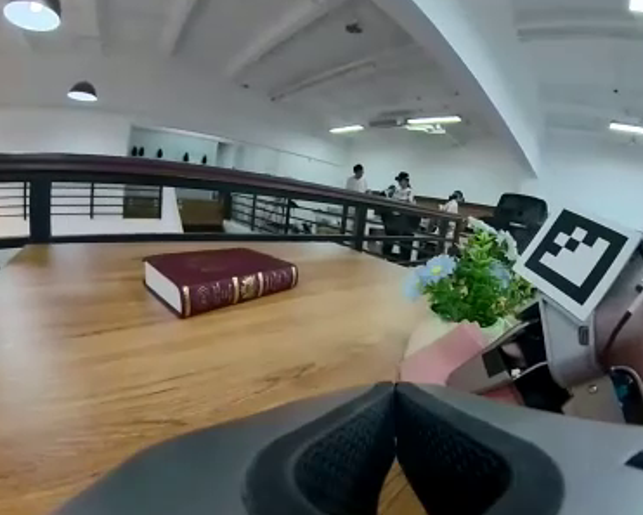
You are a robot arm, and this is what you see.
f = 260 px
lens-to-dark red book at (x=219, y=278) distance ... 383 millimeters
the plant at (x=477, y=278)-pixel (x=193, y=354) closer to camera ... the plant at (x=477, y=278)
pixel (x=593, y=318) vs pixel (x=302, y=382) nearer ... pixel (x=593, y=318)
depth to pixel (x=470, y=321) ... 232 millimeters
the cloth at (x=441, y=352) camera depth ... 217 millimeters
